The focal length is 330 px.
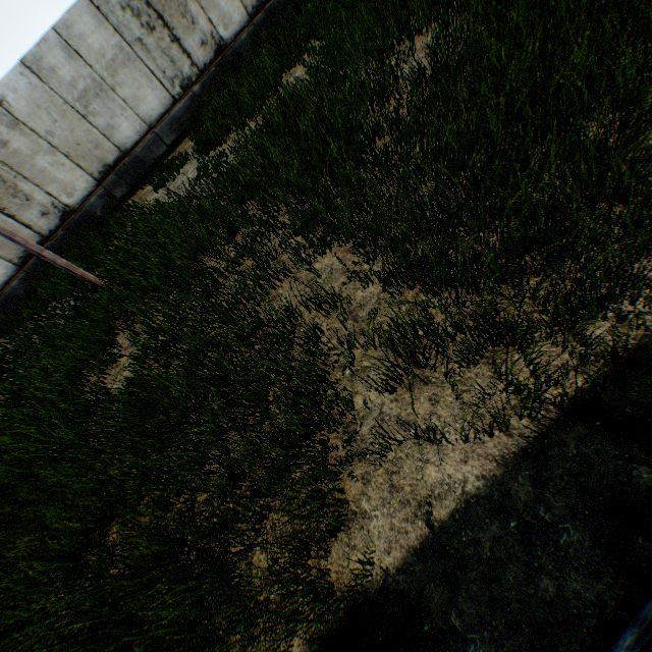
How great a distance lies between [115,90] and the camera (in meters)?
9.74

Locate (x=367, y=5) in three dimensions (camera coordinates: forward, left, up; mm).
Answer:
(8188, -1036, 8047)

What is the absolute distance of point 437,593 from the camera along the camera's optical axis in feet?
8.15

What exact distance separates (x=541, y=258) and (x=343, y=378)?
230 cm

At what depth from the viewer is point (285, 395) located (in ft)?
11.2

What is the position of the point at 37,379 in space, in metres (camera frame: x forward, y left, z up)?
(7.20, 6.38, -1.18)

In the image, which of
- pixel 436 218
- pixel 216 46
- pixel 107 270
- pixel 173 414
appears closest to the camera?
pixel 436 218

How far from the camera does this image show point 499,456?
2691 millimetres

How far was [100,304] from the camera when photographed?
730 centimetres

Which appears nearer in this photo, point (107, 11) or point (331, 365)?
point (331, 365)

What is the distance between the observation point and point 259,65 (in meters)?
9.85

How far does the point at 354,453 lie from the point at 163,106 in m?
12.5

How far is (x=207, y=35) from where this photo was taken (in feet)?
34.0

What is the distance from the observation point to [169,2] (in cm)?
951

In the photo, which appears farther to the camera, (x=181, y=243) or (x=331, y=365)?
(x=181, y=243)

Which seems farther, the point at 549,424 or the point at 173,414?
the point at 173,414

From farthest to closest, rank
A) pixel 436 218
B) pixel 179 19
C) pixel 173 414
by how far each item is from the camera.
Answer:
pixel 179 19
pixel 173 414
pixel 436 218

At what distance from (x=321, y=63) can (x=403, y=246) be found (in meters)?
7.16

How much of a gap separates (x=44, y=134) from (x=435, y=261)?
12.0m

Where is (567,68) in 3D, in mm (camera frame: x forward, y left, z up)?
(3678, -2730, 2902)

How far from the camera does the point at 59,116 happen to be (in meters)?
9.34

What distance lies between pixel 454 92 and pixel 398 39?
2.95 metres

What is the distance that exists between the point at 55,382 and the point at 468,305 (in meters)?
7.56
